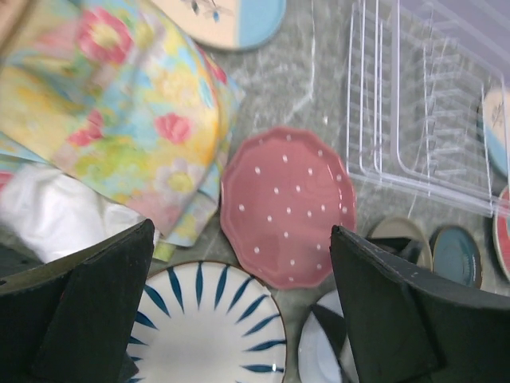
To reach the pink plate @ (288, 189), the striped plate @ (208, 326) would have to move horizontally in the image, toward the right.
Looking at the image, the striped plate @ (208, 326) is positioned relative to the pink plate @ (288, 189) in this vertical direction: down.
